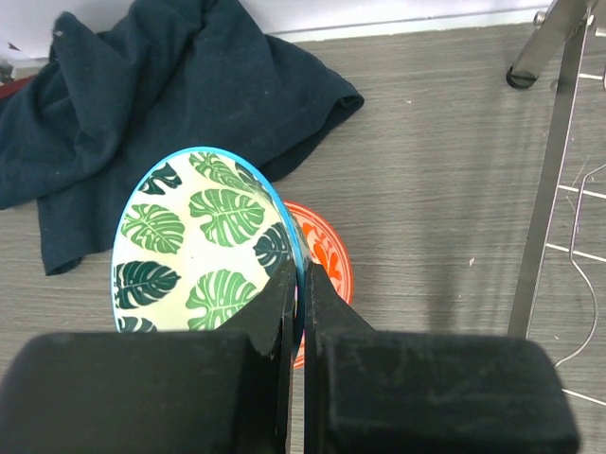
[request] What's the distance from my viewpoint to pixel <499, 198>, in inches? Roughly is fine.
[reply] 11
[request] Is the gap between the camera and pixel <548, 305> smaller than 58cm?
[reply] yes
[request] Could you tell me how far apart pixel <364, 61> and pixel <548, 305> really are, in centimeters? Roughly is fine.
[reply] 25
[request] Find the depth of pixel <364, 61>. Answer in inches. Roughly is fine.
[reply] 13
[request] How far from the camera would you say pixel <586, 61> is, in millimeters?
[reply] 301
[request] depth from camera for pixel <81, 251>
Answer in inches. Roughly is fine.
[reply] 13
